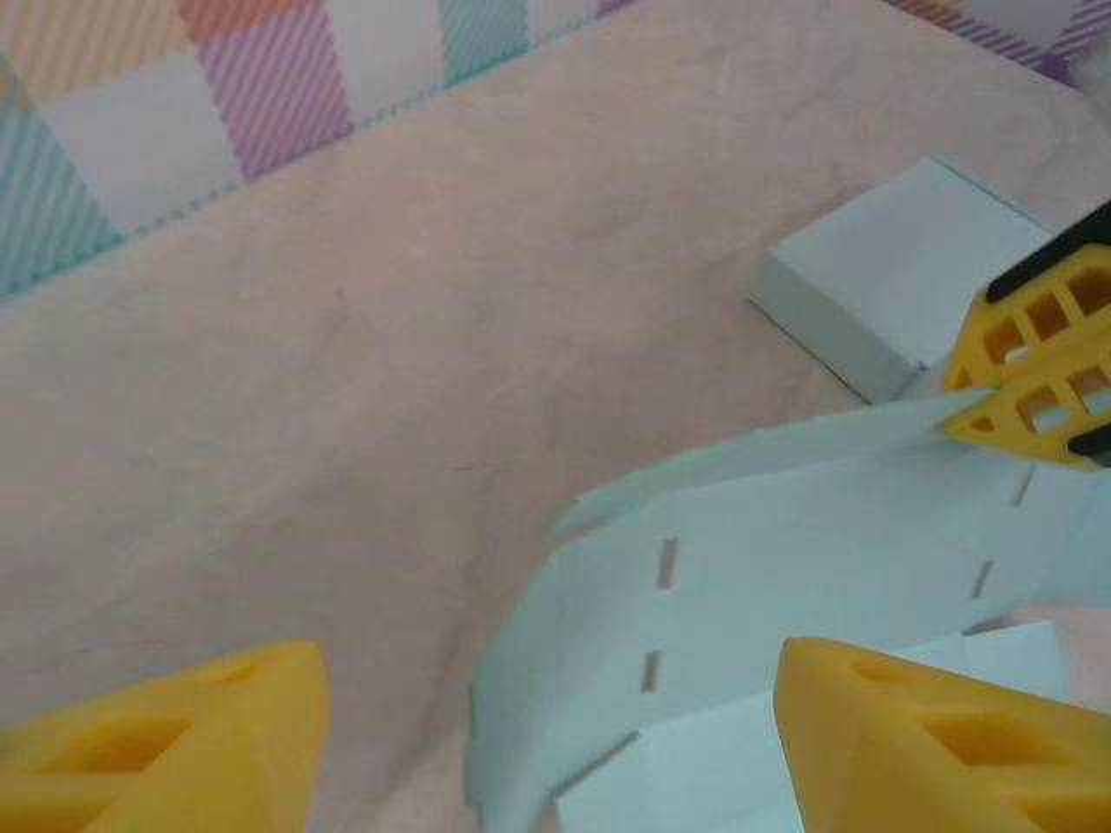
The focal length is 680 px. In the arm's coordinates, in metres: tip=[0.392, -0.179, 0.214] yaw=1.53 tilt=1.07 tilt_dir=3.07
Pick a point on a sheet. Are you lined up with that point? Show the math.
Sheet: pixel (799, 556)
Going straight down, the gripper lands at: (526, 792)
Error right in the image ≈ 0.085 m
Error up in the image ≈ 0.065 m
Image right, in the arm's axes = (cos(yaw), sin(yaw)) = (cos(1.53), sin(1.53)) = (0.041, 0.999)
Image up, in the arm's axes = (-sin(yaw), cos(yaw)) = (-0.999, 0.041)
Move = error right · image right + error up · image up = 0.085 · (0.041, 0.999) + 0.065 · (-0.999, 0.041) = (-0.061, 0.088) m
New position = tip + move = (0.392, -0.179) + (-0.061, 0.088) = (0.331, -0.091) m
Length of the move = √((-0.061)² + 0.088²) = 0.107 m
Lined up (within 0.02 m)? 0.107 ≥ 0.02, so no
